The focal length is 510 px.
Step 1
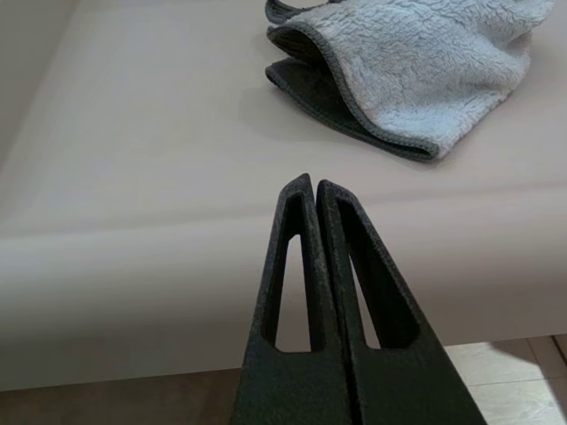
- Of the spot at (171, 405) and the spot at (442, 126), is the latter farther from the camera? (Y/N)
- N.
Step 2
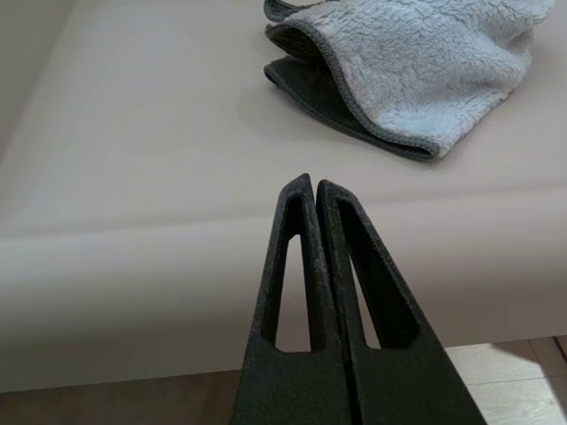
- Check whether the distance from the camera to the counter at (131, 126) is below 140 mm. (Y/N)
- N.
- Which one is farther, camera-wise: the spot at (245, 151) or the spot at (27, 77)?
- Seen from the camera, of the spot at (245, 151) and the spot at (27, 77) the further one is the spot at (27, 77).
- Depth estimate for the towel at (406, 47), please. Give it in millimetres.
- The depth of the towel at (406, 47) is 239 mm.
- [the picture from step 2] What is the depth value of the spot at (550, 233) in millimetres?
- Measured from the camera, the spot at (550, 233) is 208 mm away.
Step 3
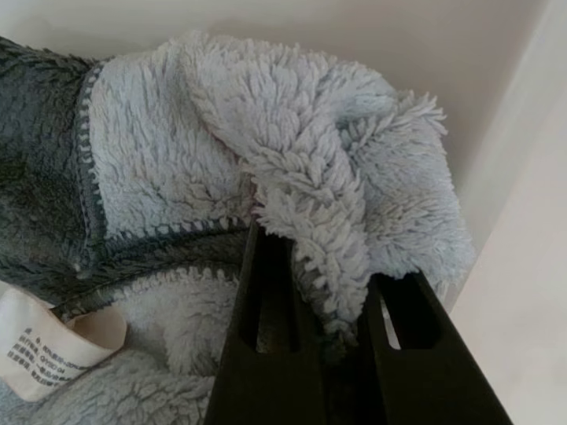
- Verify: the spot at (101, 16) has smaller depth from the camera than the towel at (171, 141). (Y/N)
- N.
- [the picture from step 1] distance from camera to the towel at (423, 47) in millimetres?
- From the look of it, the towel at (423, 47) is 243 mm from the camera.
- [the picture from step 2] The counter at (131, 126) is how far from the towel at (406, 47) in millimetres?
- The estimated distance from the counter at (131, 126) to the towel at (406, 47) is 147 mm.
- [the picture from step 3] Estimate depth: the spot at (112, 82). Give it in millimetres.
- The spot at (112, 82) has a depth from the camera of 111 mm.
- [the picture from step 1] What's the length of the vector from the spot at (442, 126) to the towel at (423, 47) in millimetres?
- Going straight from the spot at (442, 126) to the towel at (423, 47) covers 39 mm.
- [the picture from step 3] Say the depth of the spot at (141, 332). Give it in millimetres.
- The spot at (141, 332) lies at roughly 117 mm from the camera.
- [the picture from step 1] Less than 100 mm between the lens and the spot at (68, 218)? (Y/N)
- N.
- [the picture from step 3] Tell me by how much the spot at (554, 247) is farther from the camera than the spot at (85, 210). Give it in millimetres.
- The range offset of the spot at (554, 247) beyond the spot at (85, 210) is 81 mm.
